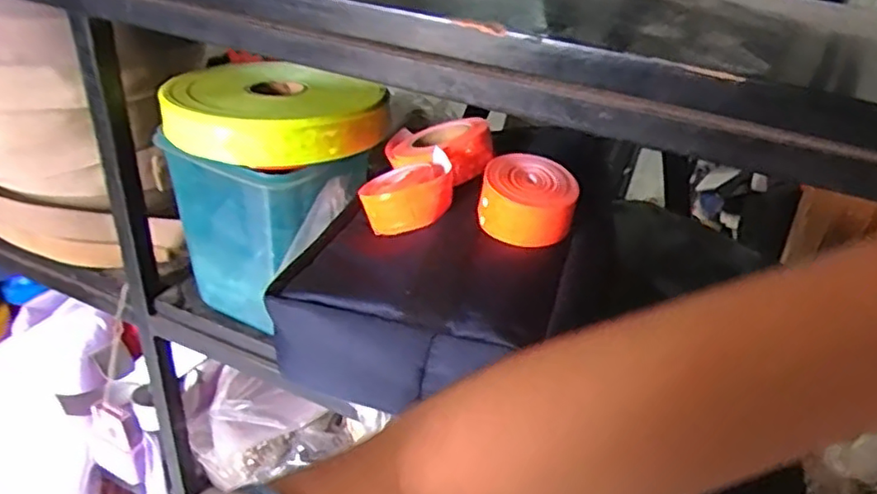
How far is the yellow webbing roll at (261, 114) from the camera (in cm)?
44.7
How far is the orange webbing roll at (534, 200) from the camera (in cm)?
37.1
